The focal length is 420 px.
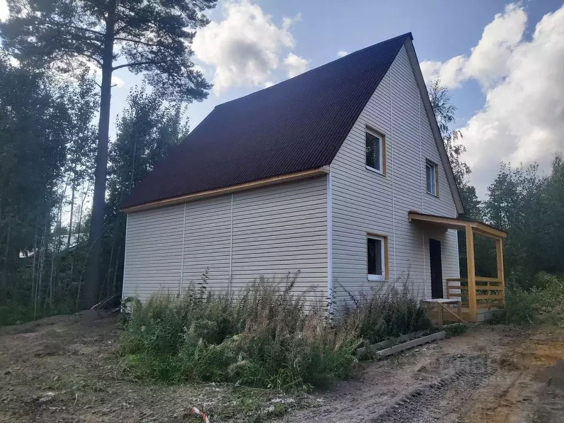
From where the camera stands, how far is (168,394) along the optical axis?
5457 millimetres

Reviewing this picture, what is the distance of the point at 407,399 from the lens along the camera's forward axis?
5191 millimetres

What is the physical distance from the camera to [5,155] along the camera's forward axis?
13828 millimetres

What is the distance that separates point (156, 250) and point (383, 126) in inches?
308

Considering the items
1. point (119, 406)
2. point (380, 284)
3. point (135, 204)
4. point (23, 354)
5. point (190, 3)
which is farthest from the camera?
point (190, 3)

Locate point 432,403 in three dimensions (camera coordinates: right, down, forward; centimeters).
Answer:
(183, 233, 513)

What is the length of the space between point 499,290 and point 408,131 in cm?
588

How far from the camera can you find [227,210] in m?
11.3

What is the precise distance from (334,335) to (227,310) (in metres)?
2.06

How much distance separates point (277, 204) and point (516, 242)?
21257mm

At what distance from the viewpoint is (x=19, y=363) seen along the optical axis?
7.40 metres

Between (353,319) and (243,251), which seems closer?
(353,319)

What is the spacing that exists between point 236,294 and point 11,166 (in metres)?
9.41

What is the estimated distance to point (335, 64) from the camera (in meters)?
13.9

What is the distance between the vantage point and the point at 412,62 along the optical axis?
13523 millimetres

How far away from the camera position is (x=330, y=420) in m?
4.56

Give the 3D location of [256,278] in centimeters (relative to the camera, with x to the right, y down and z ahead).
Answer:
(-60, 162, 1015)

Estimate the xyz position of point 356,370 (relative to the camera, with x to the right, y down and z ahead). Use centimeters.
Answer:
(120, 257, 679)

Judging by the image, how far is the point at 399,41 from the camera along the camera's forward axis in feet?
41.2

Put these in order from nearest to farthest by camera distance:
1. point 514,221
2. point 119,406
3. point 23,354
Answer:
point 119,406, point 23,354, point 514,221

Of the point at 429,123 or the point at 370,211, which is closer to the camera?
the point at 370,211

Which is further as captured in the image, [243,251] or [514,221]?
[514,221]

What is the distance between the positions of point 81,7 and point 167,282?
36.5 ft
